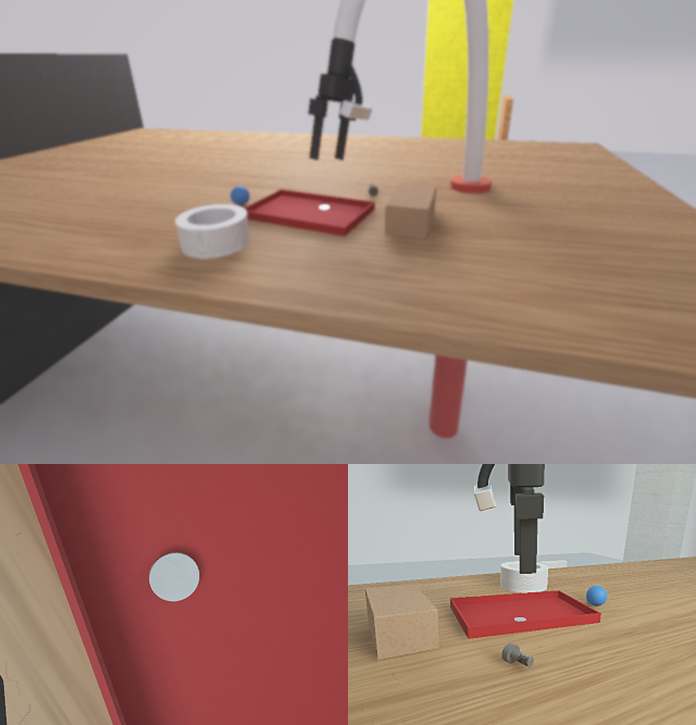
Check whether the distance from the camera to the tray near (268, 545) exceeds 10 cm. Return JSON. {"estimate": true}
What's the depth of the point at (235, 663) in this frame, in cm? Return JSON. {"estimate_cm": 20.2}
Order the point at (79, 471) and the point at (329, 629) by distance to the camera: which is closest? Return JSON. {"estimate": "point at (79, 471)"}
Can you tell me which is farther away, the point at (83, 579) or the point at (203, 714)? Return JSON. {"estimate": "point at (203, 714)"}
What's the distance to the coin near (174, 576) from the camera position, in cm? Return JSON. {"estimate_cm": 18.3}
How far from the coin near (174, 576) is the tray near (268, 545), in cm? Return JSON. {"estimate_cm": 3.9}
